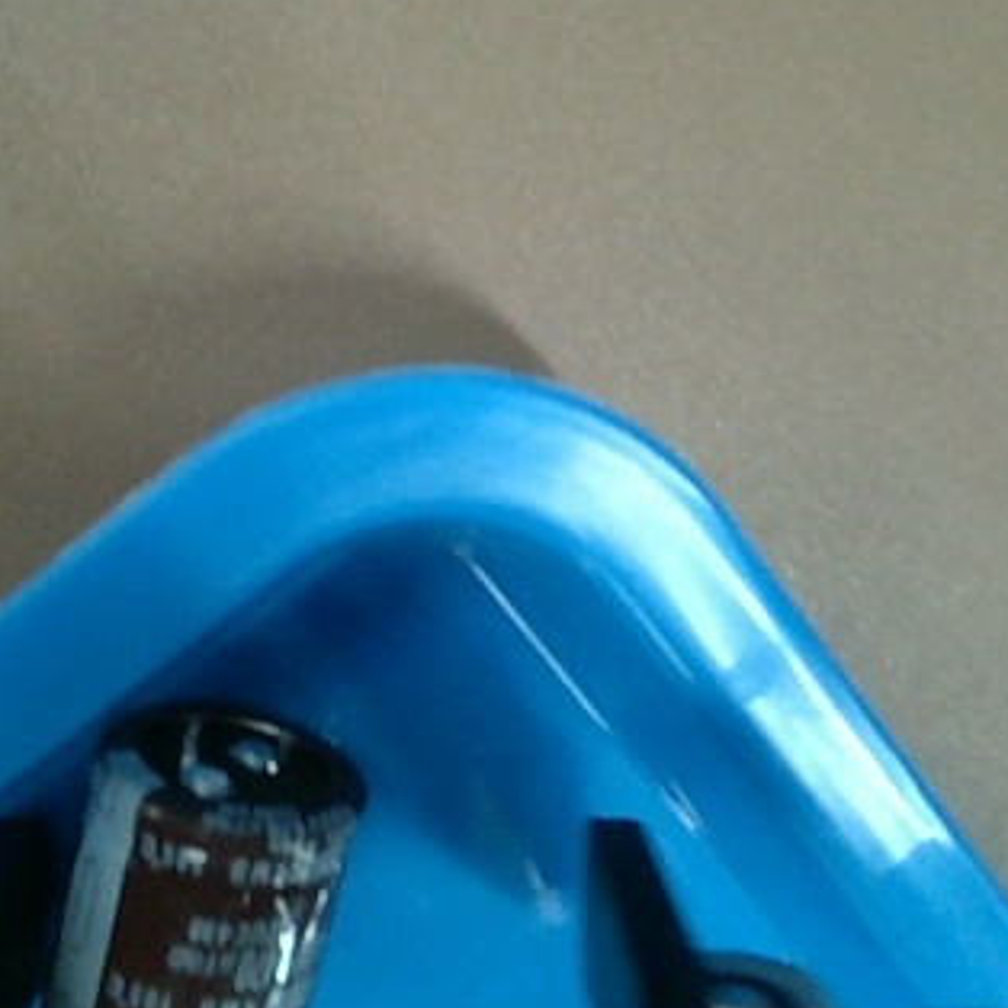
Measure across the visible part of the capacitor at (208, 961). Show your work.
Actual size ≈ 2.7 cm
Edges: (66, 924), (308, 988)
Size in the image = √((308 - 66)² + (988 - 924)²) = 250 px
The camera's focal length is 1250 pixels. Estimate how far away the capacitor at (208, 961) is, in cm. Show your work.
Distance = focal length × actual size / size in the image = 1250 × 2.7 / 250 = 13.5 cm
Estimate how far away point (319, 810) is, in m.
0.131
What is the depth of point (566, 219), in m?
0.144
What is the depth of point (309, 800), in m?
0.132
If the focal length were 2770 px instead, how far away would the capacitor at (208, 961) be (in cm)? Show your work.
Distance = focal length × actual size / size in the image = 2770 × 2.7 / 250 = 29.9 cm
